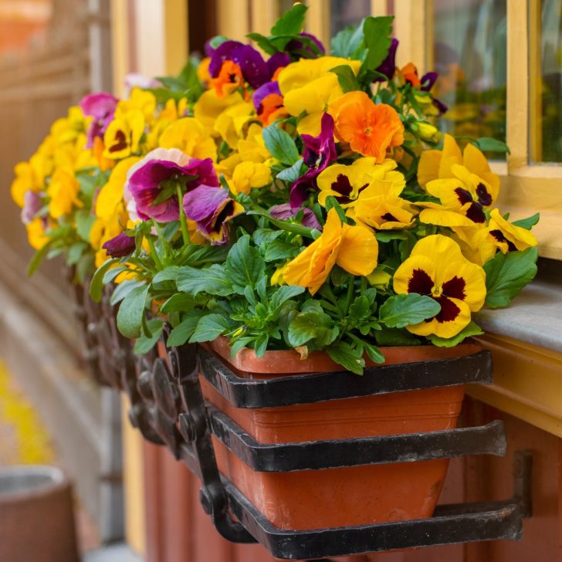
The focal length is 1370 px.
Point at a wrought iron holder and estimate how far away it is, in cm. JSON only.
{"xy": [247, 523], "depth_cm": 90.8}
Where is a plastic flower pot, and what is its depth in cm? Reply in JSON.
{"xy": [336, 424], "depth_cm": 86.6}
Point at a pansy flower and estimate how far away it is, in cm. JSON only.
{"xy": [442, 284], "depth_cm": 85.4}
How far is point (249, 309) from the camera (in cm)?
86.8
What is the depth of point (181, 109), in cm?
116.0
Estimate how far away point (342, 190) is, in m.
0.888
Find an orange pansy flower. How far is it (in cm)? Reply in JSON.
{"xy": [367, 124], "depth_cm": 90.6}
